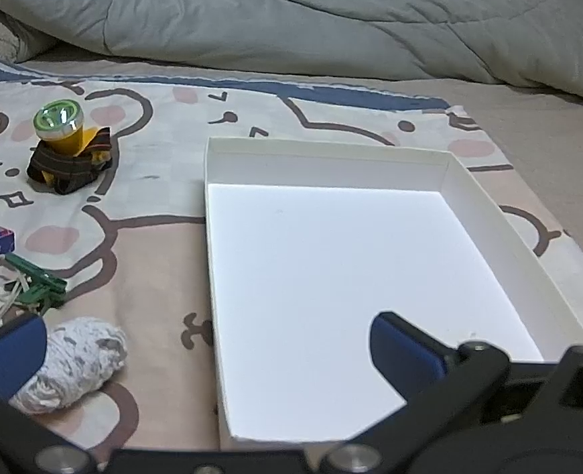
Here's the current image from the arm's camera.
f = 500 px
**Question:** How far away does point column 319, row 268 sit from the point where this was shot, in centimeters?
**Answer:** 42.2 cm

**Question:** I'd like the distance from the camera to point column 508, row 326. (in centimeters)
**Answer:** 39.7 cm

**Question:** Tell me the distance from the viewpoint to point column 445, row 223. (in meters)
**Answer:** 0.507 m

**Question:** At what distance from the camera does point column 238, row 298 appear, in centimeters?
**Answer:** 37.8 cm

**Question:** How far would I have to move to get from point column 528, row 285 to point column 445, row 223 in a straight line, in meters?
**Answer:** 0.129 m

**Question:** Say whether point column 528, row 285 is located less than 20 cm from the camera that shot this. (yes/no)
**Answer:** no

